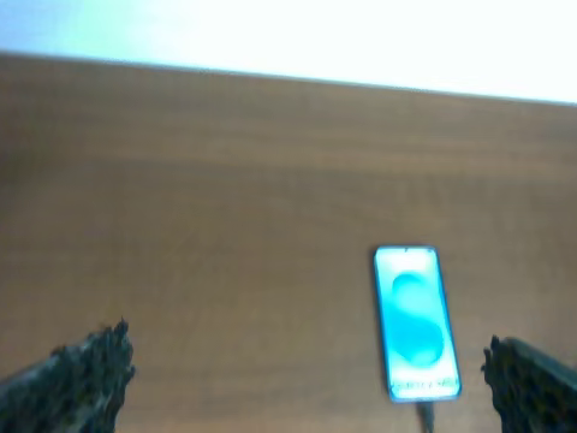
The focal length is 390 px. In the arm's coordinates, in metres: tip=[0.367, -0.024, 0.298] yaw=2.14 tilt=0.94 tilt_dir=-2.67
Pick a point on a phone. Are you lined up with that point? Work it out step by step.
Phone: at (417, 337)
Going straight down, the gripper lands at: (268, 402)
Gap right in the picture ≈ 0.152 m
Gap up in the picture ≈ 0.063 m
Picture right, in the arm's axes = (cos(yaw), sin(yaw)) = (cos(2.14), sin(2.14)) = (-0.539, 0.842)
Picture up, in the arm's axes = (-sin(yaw), cos(yaw)) = (-0.842, -0.539)
Move = gap right · picture right + gap up · picture up = 0.152 · (-0.539, 0.842) + 0.063 · (-0.842, -0.539) = (-0.135, 0.094) m
New position = tip + move = (0.367, -0.024) + (-0.135, 0.094) = (0.232, 0.070) m
Length of the move = √((-0.135)² + 0.094²) = 0.165 m
Lined up (within 0.02 m)? 0.165 ≥ 0.02, so no
